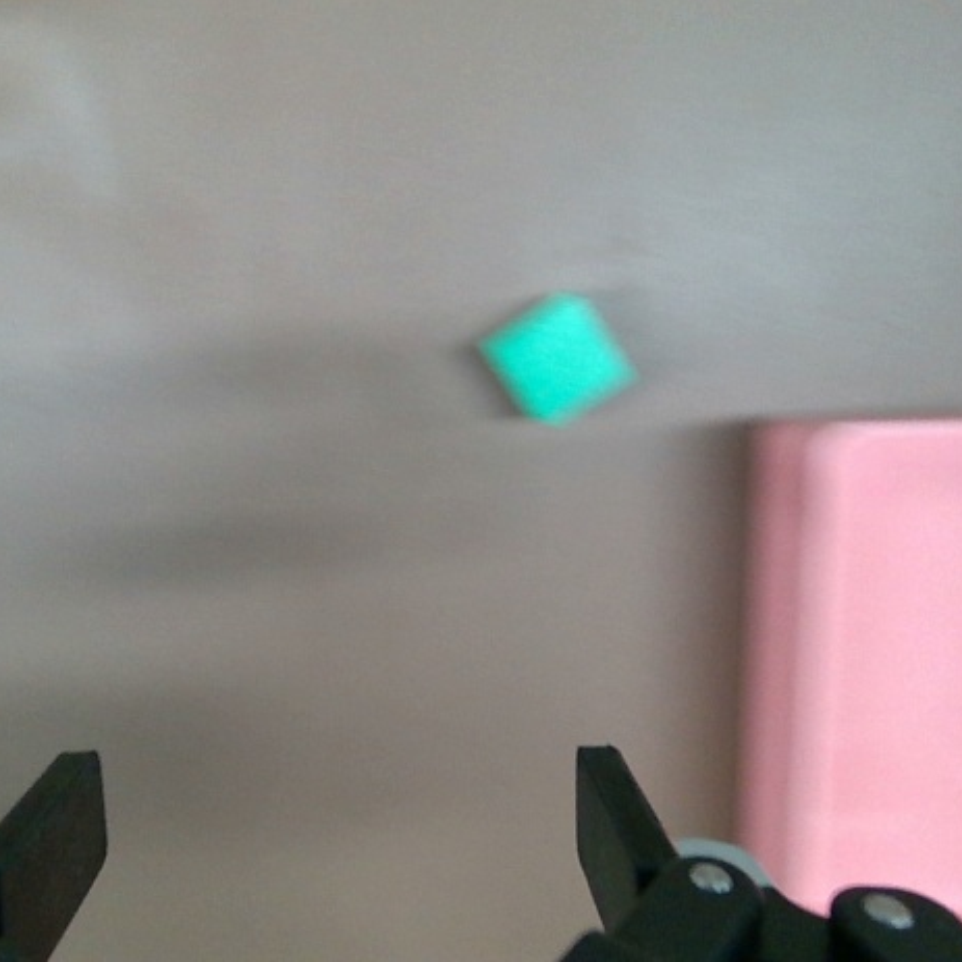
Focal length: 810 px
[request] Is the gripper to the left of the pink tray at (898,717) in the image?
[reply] Yes.
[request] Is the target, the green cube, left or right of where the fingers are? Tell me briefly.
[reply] The green cube lies to the gripper's right.
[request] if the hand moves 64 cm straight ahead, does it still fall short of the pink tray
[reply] No.
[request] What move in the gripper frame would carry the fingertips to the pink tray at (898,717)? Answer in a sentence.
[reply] It's 30.4 cm to the right, 11.8 cm down and 28.0 cm forward in the gripper's frame.
